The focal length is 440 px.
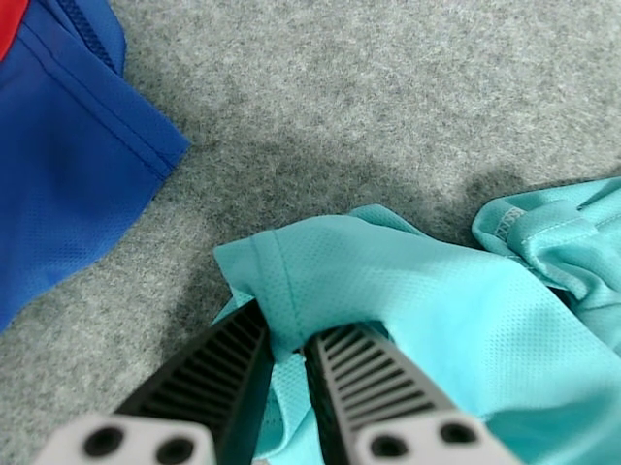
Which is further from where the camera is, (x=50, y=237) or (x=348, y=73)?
(x=348, y=73)

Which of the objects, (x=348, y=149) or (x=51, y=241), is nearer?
(x=51, y=241)

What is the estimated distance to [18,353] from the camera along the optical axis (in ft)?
0.539

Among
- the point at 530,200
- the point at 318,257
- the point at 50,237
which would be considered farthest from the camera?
the point at 530,200

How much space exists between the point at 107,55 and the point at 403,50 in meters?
0.117

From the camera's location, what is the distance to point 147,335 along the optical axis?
16.9cm

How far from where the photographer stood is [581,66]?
0.631ft

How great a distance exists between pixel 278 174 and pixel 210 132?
32 millimetres

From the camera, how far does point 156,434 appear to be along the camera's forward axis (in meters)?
0.071

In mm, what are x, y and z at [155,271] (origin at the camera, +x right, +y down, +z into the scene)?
(-60, 15, 171)

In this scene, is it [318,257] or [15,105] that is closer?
[318,257]

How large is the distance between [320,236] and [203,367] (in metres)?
0.050

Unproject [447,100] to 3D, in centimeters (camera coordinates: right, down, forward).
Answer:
(5.8, -5.6, 18.6)

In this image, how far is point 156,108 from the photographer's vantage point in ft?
0.572

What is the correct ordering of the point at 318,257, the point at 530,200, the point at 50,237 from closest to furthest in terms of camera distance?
the point at 318,257 < the point at 50,237 < the point at 530,200

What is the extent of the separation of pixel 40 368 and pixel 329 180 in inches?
5.18

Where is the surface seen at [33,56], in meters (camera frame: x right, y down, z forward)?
(-0.102, -0.065, 0.161)

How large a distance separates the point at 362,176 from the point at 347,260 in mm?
68

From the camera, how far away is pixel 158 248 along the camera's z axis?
17.1 cm

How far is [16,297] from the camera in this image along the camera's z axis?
15.6 cm

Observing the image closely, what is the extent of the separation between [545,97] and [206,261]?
16.0 centimetres

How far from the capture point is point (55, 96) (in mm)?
159

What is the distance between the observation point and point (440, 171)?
183 mm
